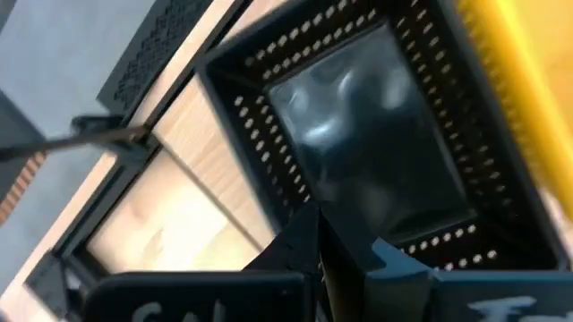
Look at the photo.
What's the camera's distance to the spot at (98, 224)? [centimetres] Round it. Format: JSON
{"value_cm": 31}

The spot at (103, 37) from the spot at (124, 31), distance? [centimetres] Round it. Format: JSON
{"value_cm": 12}

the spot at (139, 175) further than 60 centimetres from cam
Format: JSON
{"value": false}

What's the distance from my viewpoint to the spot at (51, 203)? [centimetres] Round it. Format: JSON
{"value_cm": 149}

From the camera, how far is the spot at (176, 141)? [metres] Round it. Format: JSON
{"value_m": 0.23}

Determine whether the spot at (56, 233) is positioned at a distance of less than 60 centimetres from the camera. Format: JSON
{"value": true}

